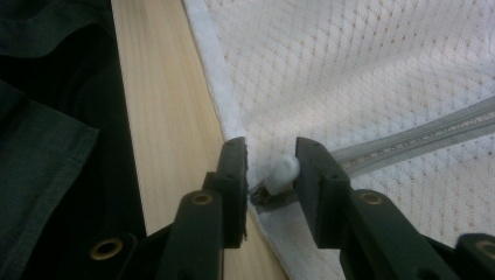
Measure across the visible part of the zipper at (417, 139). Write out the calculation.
Actual size ≈ 1.2 cm
Endpoints: (414, 129), (422, 153)
Apparent size = sqrt((422 - 414)^2 + (153 - 129)^2) = 25 px
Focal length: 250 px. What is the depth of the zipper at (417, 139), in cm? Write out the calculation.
Depth = focal length * actual size / apparent size = 250 * 1.2 / 25 = 12.0 cm
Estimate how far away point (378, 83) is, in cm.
13.4
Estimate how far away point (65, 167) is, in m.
0.168
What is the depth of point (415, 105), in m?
0.128
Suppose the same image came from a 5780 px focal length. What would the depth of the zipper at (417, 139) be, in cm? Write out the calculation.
Depth = focal length * actual size / apparent size = 5780 * 1.2 / 25 = 277.4 cm
